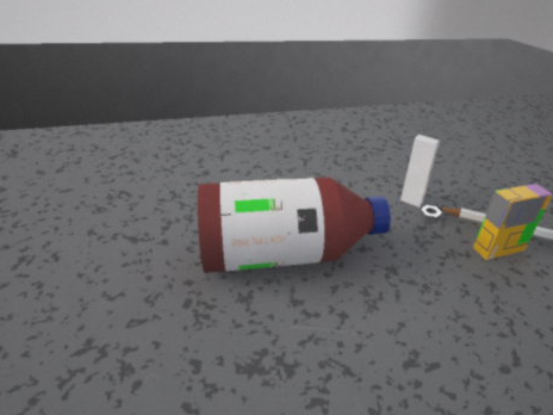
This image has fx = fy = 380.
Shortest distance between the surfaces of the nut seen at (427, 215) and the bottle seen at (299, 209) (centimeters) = 6.0
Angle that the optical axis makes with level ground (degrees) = 35
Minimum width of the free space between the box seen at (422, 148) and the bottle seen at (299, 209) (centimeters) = 6.8
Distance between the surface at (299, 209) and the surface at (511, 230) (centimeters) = 17.4
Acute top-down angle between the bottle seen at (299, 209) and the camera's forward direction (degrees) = 83
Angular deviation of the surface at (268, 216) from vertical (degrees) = 46
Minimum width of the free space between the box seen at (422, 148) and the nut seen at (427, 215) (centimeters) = 0.8
